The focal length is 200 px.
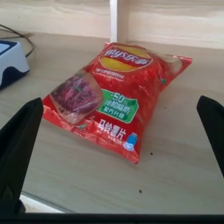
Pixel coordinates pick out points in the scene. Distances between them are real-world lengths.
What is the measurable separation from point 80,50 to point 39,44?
151 millimetres

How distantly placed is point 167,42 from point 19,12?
503 millimetres

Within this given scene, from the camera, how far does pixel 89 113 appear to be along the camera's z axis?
0.882 ft

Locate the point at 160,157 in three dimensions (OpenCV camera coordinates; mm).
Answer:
(61, 57, 256)

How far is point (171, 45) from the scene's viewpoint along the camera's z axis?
20.73 inches

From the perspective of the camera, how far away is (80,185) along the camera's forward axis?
229 millimetres

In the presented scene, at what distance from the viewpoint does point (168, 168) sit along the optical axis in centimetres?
24.1

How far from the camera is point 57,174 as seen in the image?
0.798ft

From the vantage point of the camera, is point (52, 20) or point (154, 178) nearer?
point (154, 178)

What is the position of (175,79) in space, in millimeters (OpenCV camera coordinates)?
(124, -64, 405)

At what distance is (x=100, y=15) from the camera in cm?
55.9

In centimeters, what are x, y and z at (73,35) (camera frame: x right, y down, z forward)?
(-12.1, -23.7, 63.1)

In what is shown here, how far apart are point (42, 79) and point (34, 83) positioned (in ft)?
0.063

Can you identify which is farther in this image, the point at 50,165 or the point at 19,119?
the point at 50,165

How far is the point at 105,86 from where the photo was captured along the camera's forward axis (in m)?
0.285

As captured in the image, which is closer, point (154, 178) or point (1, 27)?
point (154, 178)

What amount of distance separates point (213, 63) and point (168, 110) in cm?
19.3

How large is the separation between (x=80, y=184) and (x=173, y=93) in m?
0.231

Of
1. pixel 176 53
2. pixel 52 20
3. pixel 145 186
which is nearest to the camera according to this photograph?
pixel 145 186

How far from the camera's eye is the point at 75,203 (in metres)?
0.214

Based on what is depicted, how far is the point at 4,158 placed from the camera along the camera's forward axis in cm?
7.6

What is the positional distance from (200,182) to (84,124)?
0.152 m

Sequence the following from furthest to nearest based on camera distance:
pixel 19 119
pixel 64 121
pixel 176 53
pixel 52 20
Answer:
pixel 52 20 → pixel 176 53 → pixel 64 121 → pixel 19 119
